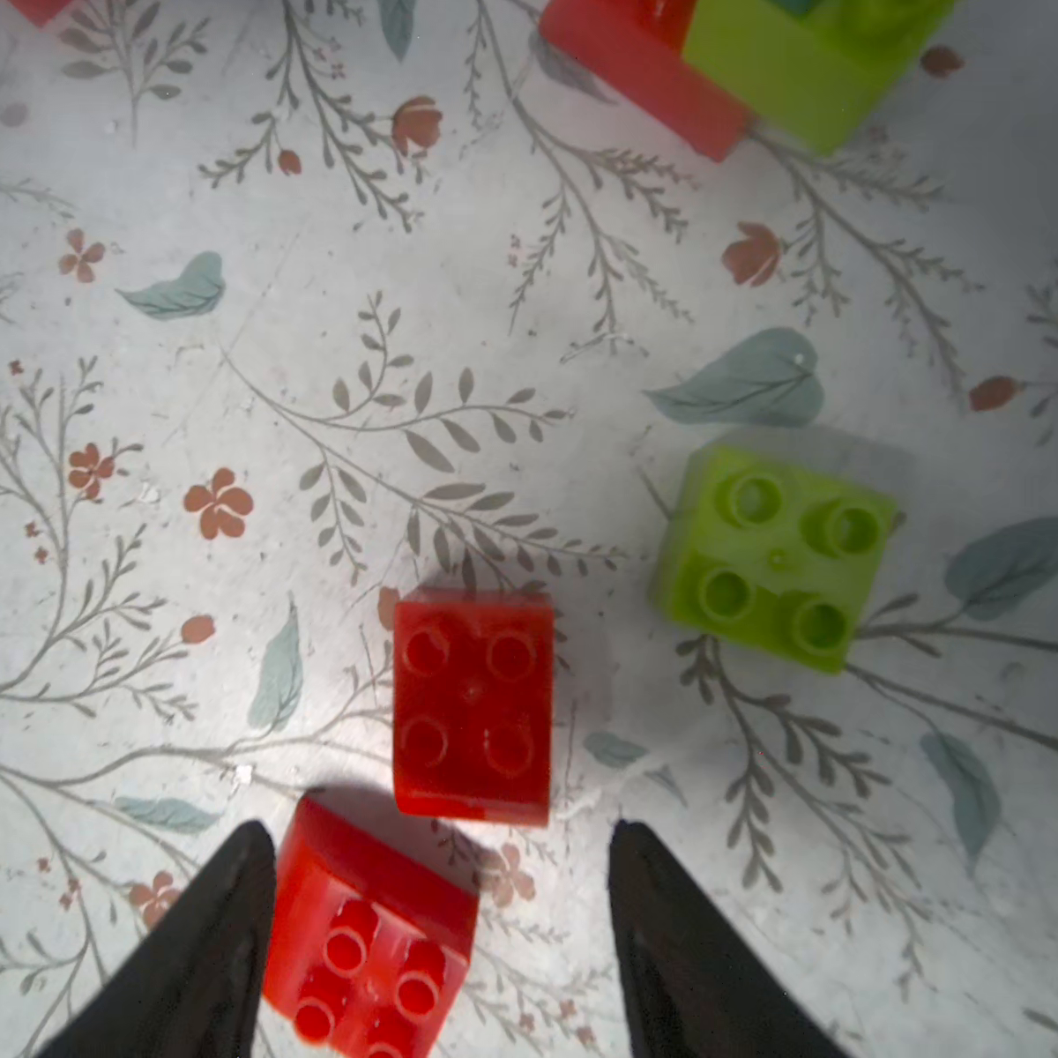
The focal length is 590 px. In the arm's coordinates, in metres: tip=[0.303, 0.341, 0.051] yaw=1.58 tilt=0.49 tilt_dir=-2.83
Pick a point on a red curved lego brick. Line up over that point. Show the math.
Red curved lego brick: pixel (369, 935)
Going straight down, the gripper lands at: (469, 796)
Error right in the image ≈ -0.020 m
Error up in the image ≈ -0.028 m
Image right, in the arm's axes = (cos(yaw), sin(yaw)) = (cos(1.58), sin(1.58)) = (-0.009, 1.000)
Image up, in the arm's axes = (-sin(yaw), cos(yaw)) = (-1.000, -0.009)
Move = error right × image right + error up × image up = -0.020 × (-0.009, 1.000) + (-0.028) × (-1.000, -0.009) = (0.028, -0.020) m
Target = tip + move = (0.303, 0.341) + (0.028, -0.020) = (0.331, 0.321) m
Length of the move = √(0.028² + (-0.020)²) = 0.034 m
Already lined up (within 0.02 m)? 0.034 ≥ 0.02, so no
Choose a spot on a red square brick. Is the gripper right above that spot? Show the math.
Red square brick: pixel (473, 706)
Going straight down, the gripper lands at: (469, 796)
Error right in the image ≈ 0.001 m
Error up in the image ≈ 0.016 m
Image right, in the arm's axes = (cos(yaw), sin(yaw)) = (cos(1.58), sin(1.58)) = (-0.009, 1.000)
Image up, in the arm's axes = (-sin(yaw), cos(yaw)) = (-1.000, -0.009)
Move = error right × image right + error up × image up = 0.001 × (-0.009, 1.000) + 0.016 × (-1.000, -0.009) = (-0.016, 0.001) m
Target = tip + move = (0.303, 0.341) + (-0.016, 0.001) = (0.287, 0.342) m
Length of the move = √((-0.016)² + 0.001²) = 0.016 m
Lined up (within 0.02 m)? 0.016 < 0.02, so yes
